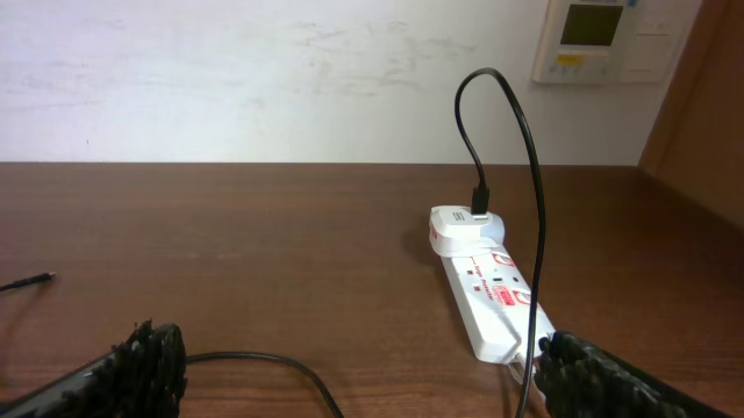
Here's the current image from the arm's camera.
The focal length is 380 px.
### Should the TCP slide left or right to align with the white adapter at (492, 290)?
Right

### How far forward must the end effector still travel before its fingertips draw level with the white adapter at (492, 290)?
7.9 inches

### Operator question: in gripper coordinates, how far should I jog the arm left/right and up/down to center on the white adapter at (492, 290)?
Right: 4.2 inches, down: 5.2 inches

